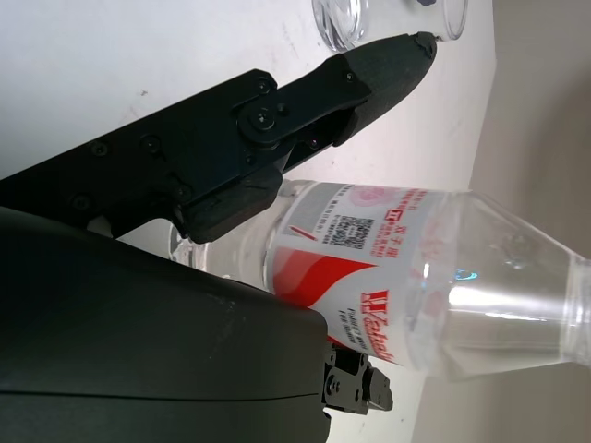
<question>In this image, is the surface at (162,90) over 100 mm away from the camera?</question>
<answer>yes</answer>
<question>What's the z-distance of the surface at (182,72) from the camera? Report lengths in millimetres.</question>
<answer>about 149 mm</answer>
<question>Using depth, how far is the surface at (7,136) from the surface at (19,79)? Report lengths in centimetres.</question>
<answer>about 1.7 cm</answer>
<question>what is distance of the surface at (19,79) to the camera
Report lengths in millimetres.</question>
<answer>about 105 mm</answer>
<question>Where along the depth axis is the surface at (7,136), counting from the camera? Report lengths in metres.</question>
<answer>about 0.104 m</answer>
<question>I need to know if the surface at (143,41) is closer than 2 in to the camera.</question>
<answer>no</answer>
